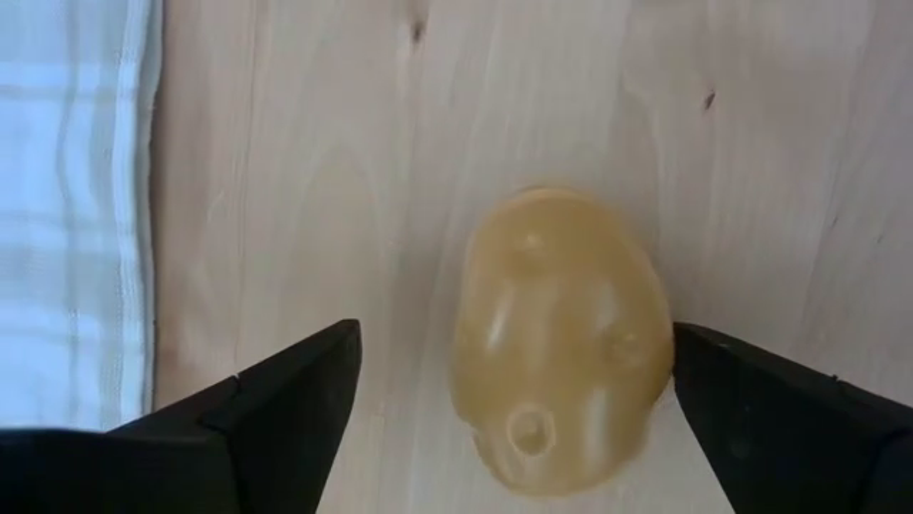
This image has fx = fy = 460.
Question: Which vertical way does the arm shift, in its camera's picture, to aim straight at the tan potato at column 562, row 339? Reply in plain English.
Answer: In the picture, up.

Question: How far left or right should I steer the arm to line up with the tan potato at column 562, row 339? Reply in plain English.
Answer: My estimate is 0.009m to the right.

